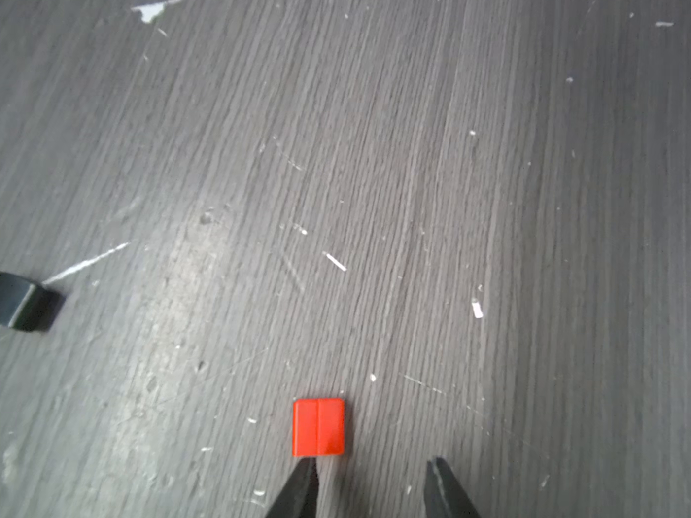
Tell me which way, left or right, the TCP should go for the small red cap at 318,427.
left
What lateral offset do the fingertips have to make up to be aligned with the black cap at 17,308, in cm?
left 11.7 cm
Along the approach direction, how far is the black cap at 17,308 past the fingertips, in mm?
28 mm
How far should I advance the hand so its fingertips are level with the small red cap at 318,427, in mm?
16 mm
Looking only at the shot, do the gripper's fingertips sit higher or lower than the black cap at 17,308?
lower
